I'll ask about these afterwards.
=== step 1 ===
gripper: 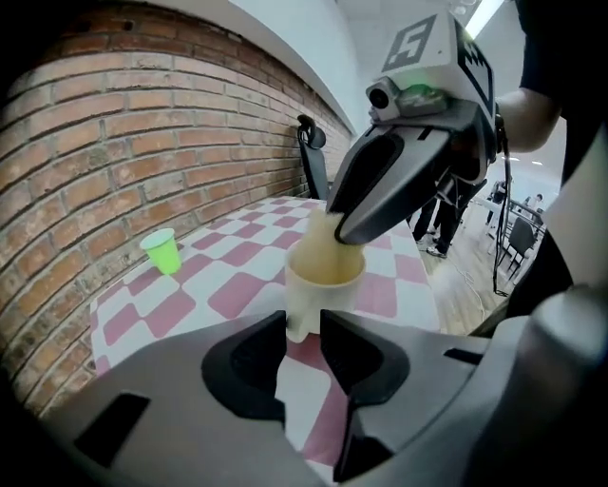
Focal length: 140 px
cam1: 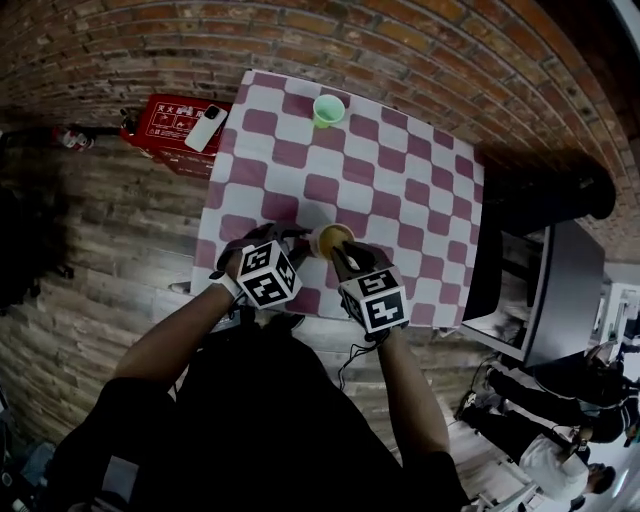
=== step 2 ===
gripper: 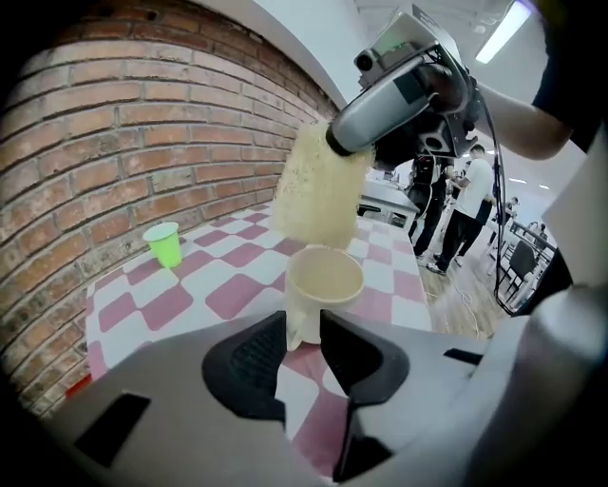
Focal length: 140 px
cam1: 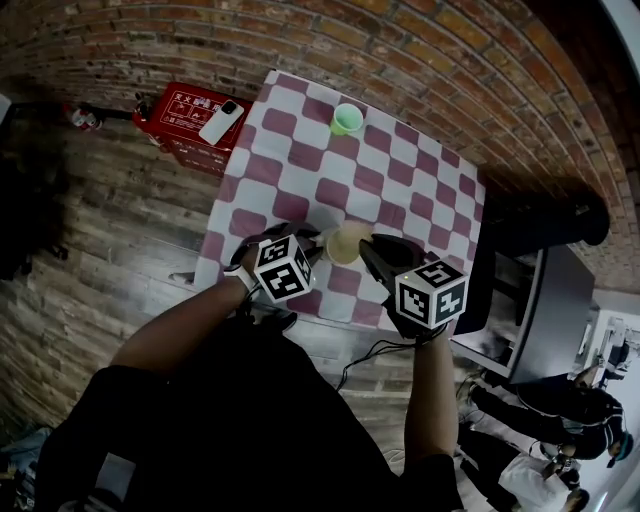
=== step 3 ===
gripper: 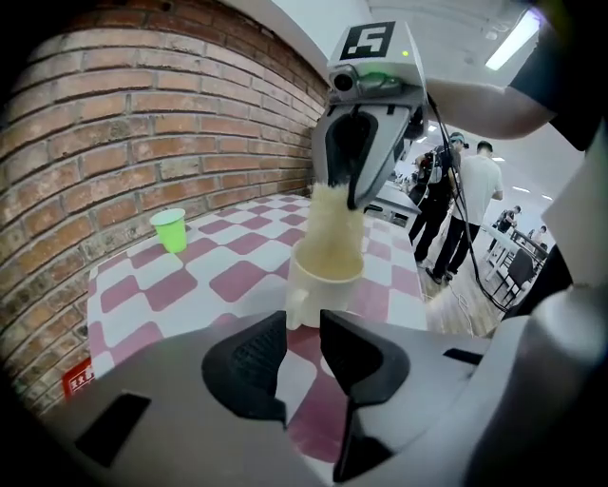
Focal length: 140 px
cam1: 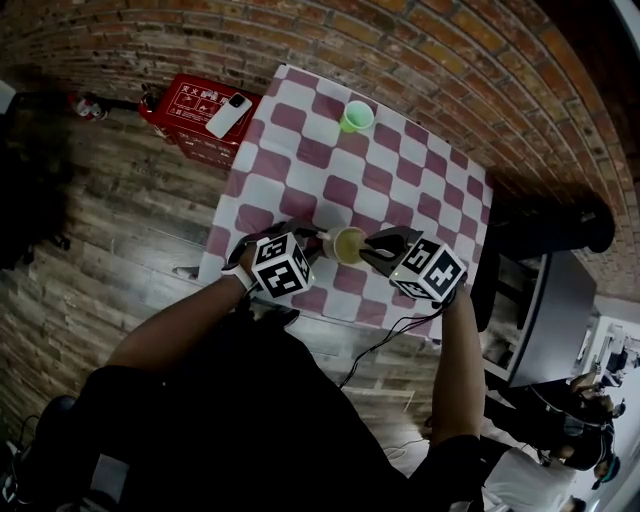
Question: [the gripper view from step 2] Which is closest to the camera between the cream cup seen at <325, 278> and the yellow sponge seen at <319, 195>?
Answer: The yellow sponge.

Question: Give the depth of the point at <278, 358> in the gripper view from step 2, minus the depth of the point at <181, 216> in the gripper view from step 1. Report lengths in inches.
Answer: -10.9 in.

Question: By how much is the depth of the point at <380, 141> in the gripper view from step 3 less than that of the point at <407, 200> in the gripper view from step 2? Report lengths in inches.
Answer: 44.5 in.

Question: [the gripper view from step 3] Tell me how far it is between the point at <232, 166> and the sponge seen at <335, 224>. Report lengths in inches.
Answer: About 19.0 in.

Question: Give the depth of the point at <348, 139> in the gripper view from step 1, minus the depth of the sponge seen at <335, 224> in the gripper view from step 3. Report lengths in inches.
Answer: 77.6 in.

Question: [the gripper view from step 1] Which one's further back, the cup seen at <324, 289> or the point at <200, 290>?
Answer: The point at <200, 290>.

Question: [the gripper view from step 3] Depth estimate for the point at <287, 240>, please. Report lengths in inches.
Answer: About 13.9 in.

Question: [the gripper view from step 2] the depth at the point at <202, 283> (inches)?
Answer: About 8.7 in.

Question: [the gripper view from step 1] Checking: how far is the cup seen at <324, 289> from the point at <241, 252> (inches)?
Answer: About 9.8 in.

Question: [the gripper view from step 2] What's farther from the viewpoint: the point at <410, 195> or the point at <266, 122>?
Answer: The point at <410, 195>.

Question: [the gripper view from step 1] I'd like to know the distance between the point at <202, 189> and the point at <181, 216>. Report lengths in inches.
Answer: About 4.2 in.

